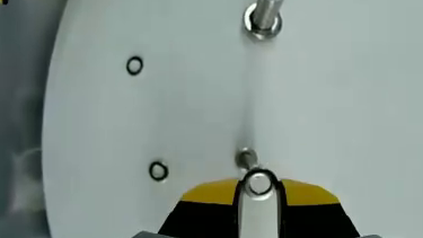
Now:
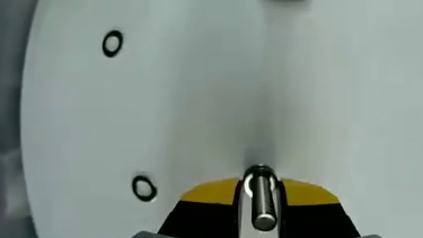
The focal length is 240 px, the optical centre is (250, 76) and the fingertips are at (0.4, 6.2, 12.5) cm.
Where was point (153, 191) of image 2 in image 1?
[165, 173]
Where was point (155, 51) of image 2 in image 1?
[166, 73]
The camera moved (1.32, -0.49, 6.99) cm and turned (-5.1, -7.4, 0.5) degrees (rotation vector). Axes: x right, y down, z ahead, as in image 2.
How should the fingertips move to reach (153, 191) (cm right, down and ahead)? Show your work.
In image 1: (165, 173)
Lens distortion: significant, but it mostly cancels in the depth
Corrected for the turn = (165, 173) rotated by (5.1, 7.4, -0.5) degrees = (201, 147)
Parallax in x = 201 − 153 = 48 px
Pixels from centre = 201 − 250 = -49 px
Depth = (focal length × move right − pixels from centre × move ahead) / parallax = (240 × 1.32 − (-49) × 6.99) / 48 = (316.8 − (-342.51)) / 48 = 659.31 / 48 = 13.7 cm
Right of the camera ≈ -6.4 cm
Down from the camera ≈ 7.6 cm
From the fingertips = (right, down, depth) − fingertips = (-6.4, 7.6, 13.7) − (0.4, 6.2, 12.5) = (-6.8, 1.4, 1.2) cm
Between the fingers? no
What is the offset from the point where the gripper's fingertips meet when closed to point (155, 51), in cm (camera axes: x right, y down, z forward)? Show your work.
In image 1: (166, 73)
Lens distortion: small
Corrected for the turn = (166, 73) rotated by (5.1, 7.4, -0.5) degrees = (199, 53)
Parallax in x = 199 − 155 = 44 px
Pixels from centre = 199 − 250 = -51 px
Depth = (focal length × move right − pixels from centre × move ahead) / parallax = (240 × 1.32 − (-51) × 6.99) / 44 = (316.8 − (-356.49)) / 44 = 673.29 / 44 = 15.3 cm
Right of the camera ≈ -6.4 cm
Down from the camera ≈ -1.7 cm
From the fingertips = (right, down, depth) − fingertips = (-6.4, -1.7, 15.3) − (0.4, 6.2, 12.5) = (-6.8, -7.9, 2.8) cm
Between the fingers? no
